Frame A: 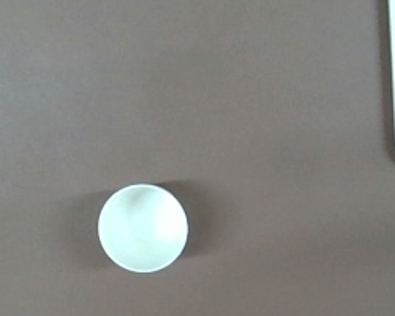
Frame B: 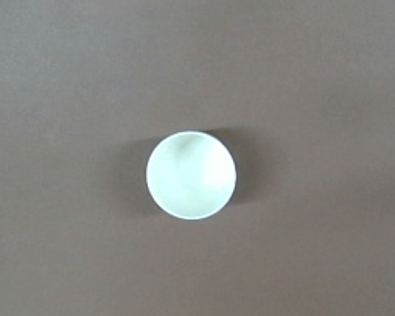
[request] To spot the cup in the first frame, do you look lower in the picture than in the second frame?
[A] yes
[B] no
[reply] A
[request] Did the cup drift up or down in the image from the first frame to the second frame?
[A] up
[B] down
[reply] A
